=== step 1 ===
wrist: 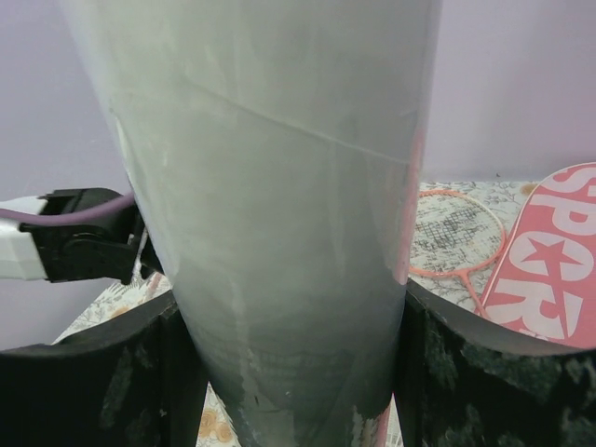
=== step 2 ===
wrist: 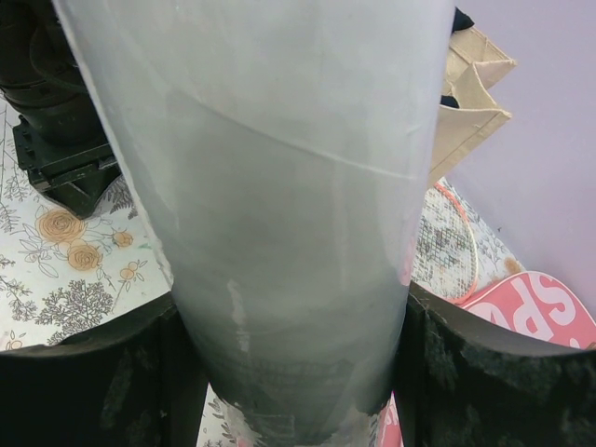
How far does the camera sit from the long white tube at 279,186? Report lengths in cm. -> about 6.1 centimeters
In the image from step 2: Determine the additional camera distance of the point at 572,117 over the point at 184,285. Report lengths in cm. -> about 44.6 centimeters
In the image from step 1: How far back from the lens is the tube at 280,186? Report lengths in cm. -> about 6.1 centimeters
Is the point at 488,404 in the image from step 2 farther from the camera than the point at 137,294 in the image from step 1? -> no
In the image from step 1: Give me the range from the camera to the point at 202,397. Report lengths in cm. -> about 11.9 centimeters
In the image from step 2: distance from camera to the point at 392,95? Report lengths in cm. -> about 6.0 centimeters
